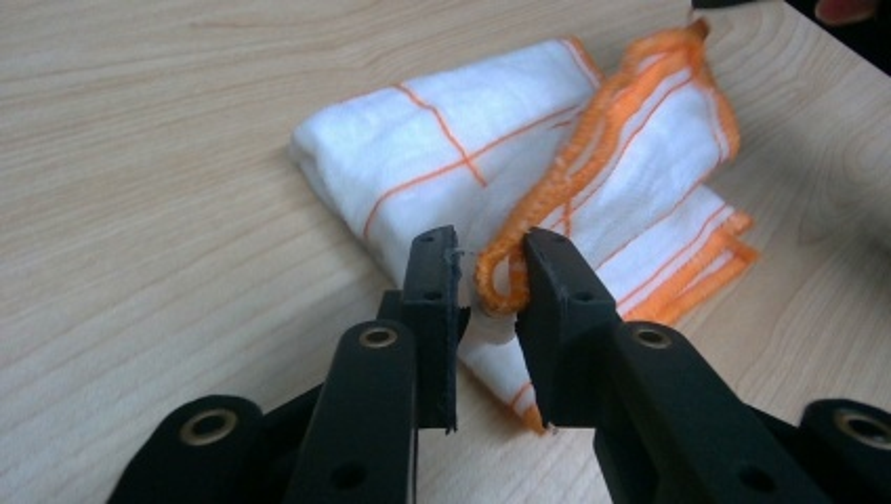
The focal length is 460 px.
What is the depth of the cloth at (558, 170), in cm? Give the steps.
Actual size ≈ 12.4 cm
Endpoints: (474, 63), (675, 319)
Size in the image = √((675 - 474)² + (319 - 63)²) = 325 px
Depth = focal length · actual size / size in the image = 460 · 12.4 / 325 = 17.6 cm
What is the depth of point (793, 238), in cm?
20.9
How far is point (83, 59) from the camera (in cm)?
16.2
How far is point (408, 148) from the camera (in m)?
0.149
